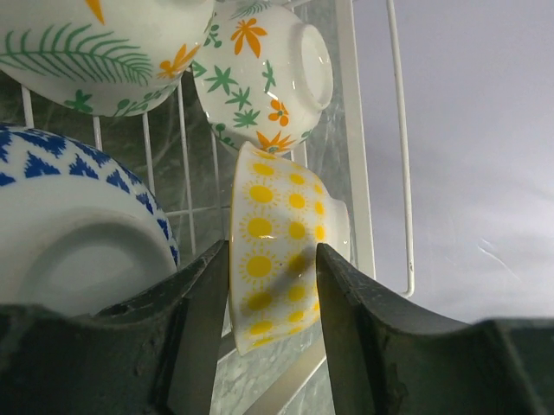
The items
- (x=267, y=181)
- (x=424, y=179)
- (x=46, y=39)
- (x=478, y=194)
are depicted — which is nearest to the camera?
(x=46, y=39)

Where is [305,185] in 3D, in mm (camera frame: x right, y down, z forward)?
(15, -12, 171)

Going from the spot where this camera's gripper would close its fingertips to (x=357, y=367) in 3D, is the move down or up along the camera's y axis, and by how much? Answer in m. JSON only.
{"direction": "down", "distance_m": 0.017}

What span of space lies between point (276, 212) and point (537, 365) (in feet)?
0.41

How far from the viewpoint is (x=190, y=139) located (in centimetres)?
25.8

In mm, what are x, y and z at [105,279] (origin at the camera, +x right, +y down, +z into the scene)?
(-45, 19, 89)

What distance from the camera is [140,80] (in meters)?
0.14

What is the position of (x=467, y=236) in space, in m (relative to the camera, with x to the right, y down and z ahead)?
(0.311, 0.044, 0.547)

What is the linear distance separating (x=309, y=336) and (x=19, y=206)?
37.8 centimetres

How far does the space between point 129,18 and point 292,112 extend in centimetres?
11.3

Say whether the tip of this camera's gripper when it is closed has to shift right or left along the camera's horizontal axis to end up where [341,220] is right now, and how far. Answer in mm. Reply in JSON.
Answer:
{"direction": "right", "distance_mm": 33}

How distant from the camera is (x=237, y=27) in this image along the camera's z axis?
0.637 feet

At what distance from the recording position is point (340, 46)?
0.901ft

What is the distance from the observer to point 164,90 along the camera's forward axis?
162 millimetres

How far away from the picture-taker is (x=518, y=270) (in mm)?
516

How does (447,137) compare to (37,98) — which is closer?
(37,98)

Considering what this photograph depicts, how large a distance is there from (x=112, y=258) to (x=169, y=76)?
0.09 m

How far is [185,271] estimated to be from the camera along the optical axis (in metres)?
0.11

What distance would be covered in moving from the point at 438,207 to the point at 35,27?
1.898 feet

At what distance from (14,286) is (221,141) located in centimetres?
15.5

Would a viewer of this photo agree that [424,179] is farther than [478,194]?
Yes

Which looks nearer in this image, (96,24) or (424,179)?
(96,24)

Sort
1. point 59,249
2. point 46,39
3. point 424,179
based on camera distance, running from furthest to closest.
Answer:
point 424,179
point 46,39
point 59,249

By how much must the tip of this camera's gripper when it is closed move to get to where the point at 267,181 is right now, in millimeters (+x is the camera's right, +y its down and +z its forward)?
(-5, -32, 9)

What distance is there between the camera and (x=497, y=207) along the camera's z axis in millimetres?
523

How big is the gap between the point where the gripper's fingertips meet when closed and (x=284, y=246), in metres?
0.003

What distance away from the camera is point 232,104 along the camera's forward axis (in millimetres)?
201
